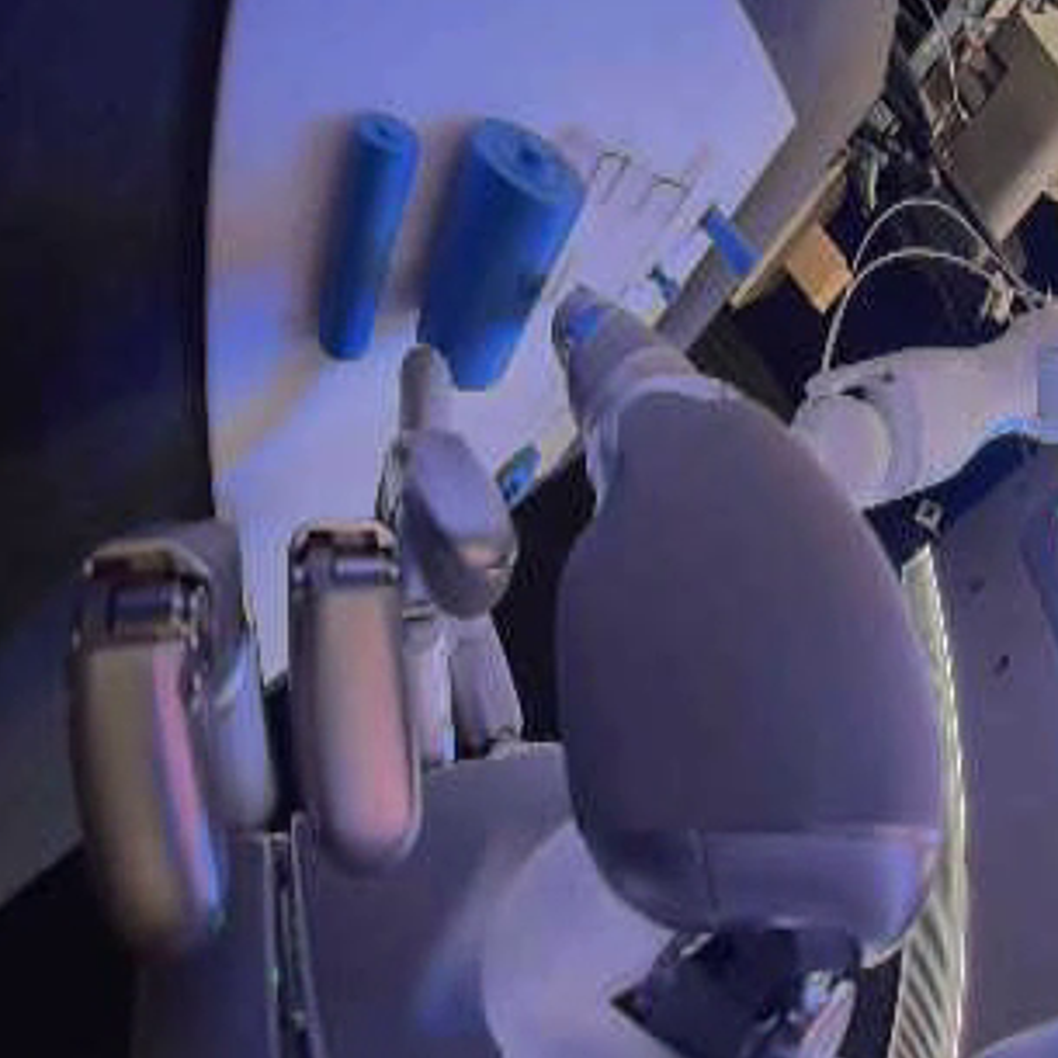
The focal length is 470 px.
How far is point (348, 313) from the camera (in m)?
0.102
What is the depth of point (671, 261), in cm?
29.8
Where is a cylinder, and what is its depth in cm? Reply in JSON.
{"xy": [497, 251], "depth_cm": 10.9}
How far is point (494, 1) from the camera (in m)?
0.085
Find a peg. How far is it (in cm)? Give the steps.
Location: (365, 227)
Edges: (333, 354), (392, 118)
Apparent span = sqrt((392 - 333)^2 + (354 - 118)^2) = 243 px
Actual span ≈ 4.7 cm
Depth = focal length * actual span / apparent span = 470 * 4.7 / 243 = 9.1 cm
